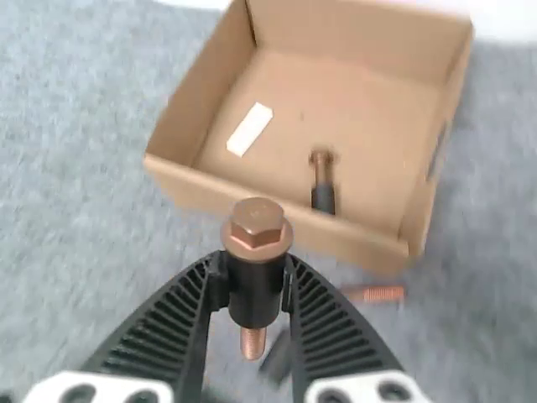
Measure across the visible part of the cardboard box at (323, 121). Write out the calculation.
True size ≈ 20.3 cm
Endpoints: (179, 87), (439, 150)
Size in the image = √((439 − 179)² + (150 − 87)²) = 268 px
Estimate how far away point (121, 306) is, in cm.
28.8
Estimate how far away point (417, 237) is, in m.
0.227
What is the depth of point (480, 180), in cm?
30.1
